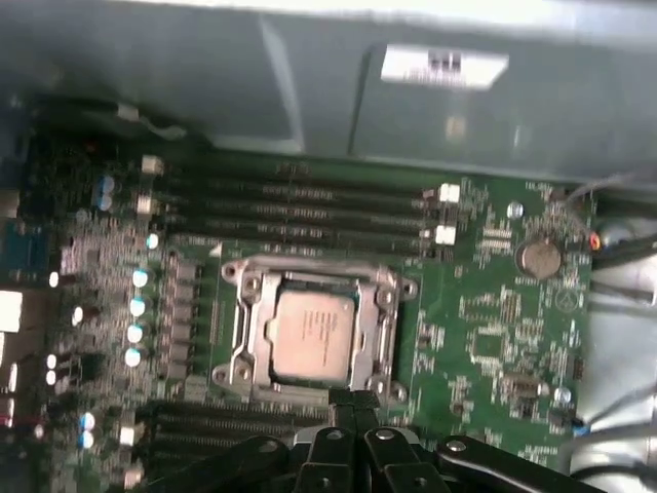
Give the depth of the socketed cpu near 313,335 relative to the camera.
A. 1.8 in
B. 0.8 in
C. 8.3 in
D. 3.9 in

C

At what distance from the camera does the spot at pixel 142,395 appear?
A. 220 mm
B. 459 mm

A

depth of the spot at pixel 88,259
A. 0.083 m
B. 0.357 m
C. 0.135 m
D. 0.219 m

D

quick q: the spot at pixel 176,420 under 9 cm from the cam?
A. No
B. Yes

A

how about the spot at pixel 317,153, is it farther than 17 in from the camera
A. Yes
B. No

B

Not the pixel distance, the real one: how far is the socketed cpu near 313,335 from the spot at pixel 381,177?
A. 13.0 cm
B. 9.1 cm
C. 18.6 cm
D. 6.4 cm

B

